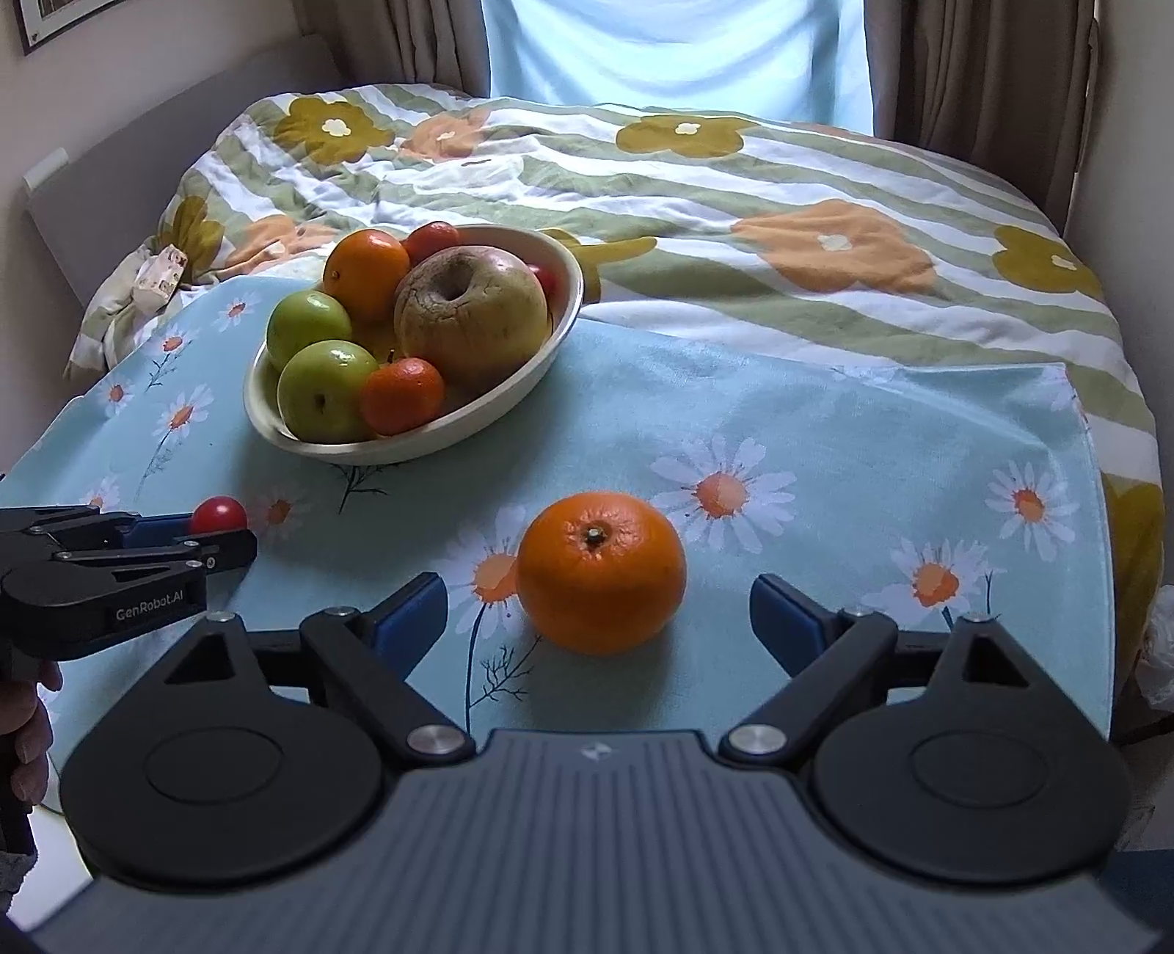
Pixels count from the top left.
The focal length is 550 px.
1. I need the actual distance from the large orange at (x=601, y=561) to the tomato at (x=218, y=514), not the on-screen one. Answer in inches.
7.7 inches
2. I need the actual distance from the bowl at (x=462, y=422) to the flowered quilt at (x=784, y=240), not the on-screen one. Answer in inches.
24.1 inches
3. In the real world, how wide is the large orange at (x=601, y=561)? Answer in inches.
2.2 inches
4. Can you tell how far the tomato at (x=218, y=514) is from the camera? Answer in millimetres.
221 millimetres
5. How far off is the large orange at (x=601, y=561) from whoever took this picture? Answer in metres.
0.166 metres
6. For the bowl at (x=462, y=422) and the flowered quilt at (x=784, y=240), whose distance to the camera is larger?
the flowered quilt
